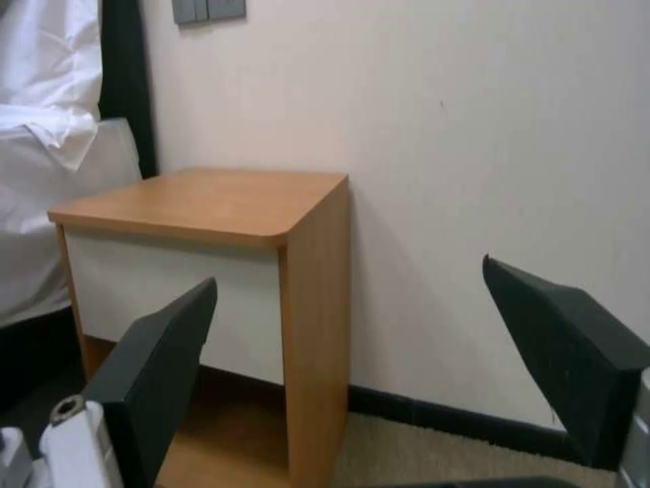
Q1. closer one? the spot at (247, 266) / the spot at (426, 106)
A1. the spot at (247, 266)

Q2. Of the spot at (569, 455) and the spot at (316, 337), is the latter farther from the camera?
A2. nope

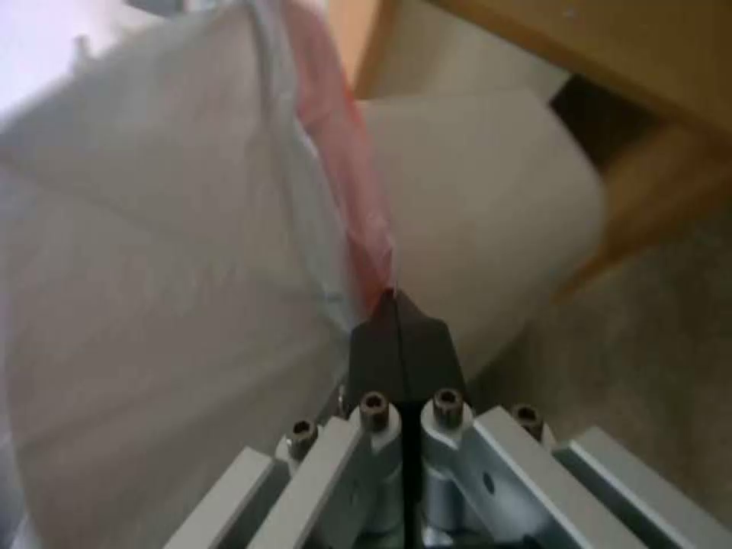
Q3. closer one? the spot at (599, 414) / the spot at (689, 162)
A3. the spot at (689, 162)

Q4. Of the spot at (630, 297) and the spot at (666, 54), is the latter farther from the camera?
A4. nope

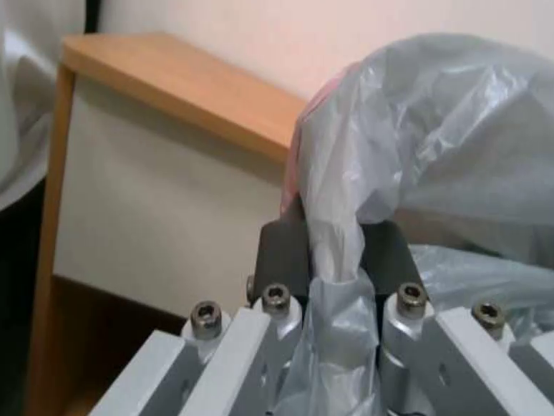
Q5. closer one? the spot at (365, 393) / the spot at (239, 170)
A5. the spot at (365, 393)

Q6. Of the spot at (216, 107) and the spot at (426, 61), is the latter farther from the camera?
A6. nope

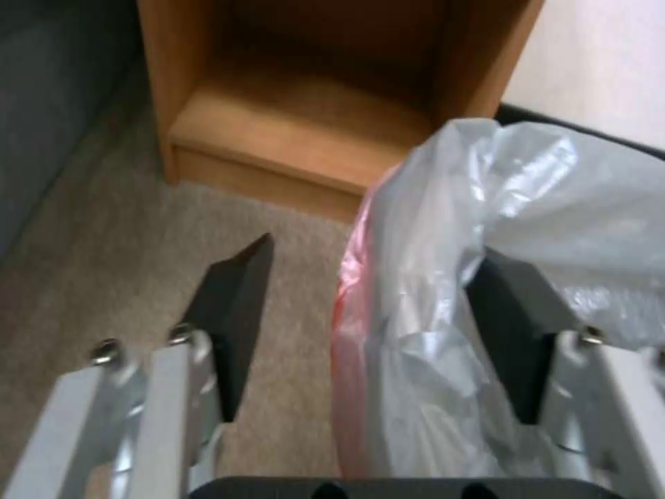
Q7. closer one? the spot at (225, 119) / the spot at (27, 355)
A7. the spot at (27, 355)

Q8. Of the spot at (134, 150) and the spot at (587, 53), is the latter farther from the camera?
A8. yep

